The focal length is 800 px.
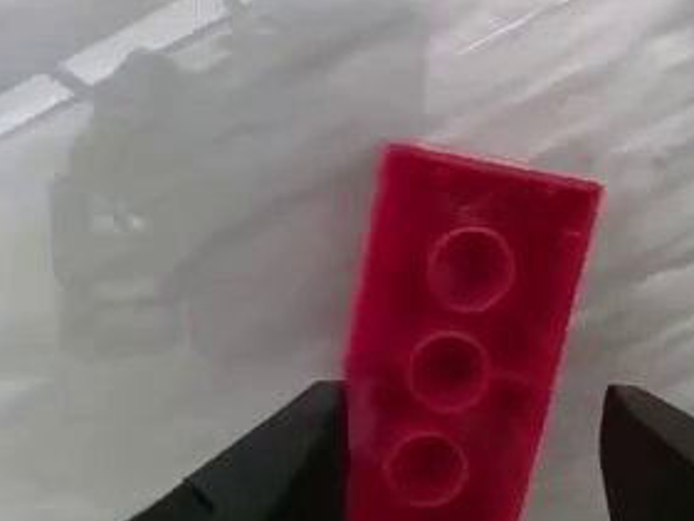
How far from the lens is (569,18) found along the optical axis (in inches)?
5.43

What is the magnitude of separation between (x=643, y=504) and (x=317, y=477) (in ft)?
0.140

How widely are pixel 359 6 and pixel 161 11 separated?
0.033 metres

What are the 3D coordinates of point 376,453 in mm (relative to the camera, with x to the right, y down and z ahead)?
(5, 31, 127)

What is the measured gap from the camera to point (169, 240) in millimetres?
147

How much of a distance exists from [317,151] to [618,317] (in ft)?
0.210

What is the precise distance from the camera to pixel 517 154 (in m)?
0.143

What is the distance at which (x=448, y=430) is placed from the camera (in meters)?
0.126

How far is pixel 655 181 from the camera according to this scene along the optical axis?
143 mm

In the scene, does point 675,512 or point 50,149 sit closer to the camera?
point 675,512

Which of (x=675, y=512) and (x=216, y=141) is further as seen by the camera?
(x=216, y=141)

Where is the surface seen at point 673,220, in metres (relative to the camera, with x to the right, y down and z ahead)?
(0.060, -0.007, 0.144)

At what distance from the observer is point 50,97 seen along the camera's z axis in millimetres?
142

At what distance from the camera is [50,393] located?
0.502 feet

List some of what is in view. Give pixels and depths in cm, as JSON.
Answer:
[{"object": "red block", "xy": [463, 359], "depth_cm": 12.5}]

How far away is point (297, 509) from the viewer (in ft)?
0.241

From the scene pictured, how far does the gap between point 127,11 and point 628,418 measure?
103 mm

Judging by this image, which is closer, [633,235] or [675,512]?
[675,512]
